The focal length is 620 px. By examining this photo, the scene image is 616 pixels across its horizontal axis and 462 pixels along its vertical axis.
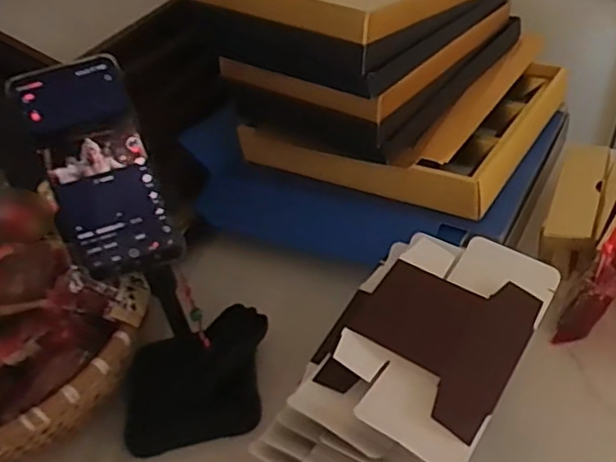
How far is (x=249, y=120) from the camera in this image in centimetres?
78.1

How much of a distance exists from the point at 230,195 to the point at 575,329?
0.435 m

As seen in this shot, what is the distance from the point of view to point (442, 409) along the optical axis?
0.446m

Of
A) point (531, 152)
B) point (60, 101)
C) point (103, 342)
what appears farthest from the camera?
point (531, 152)

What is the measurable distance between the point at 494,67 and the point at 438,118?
0.573 feet

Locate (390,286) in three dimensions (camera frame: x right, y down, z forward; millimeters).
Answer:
(71, 47, 529)

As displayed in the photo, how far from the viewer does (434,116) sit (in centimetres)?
70.9

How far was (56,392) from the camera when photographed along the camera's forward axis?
565 millimetres

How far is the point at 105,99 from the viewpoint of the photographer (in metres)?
0.457

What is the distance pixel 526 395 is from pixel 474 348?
0.139m

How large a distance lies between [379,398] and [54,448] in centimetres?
34.0

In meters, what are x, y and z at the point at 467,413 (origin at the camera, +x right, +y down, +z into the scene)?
(0.115, 0.131, 0.446)

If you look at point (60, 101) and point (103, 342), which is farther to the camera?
point (103, 342)

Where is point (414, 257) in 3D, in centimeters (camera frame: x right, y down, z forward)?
(9.4, 2.3, 54.1)

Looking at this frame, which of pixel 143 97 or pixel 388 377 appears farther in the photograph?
pixel 143 97

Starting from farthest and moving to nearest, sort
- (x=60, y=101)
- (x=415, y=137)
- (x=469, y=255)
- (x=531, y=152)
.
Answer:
(x=531, y=152)
(x=415, y=137)
(x=469, y=255)
(x=60, y=101)

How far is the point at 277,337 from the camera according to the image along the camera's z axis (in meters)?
0.781

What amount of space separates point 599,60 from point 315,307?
27.77 inches

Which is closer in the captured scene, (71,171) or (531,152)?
(71,171)

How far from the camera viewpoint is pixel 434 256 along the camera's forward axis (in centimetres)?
53.9

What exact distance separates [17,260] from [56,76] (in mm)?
251

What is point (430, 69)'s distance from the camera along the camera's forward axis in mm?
687

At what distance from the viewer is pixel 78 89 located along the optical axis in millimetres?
446
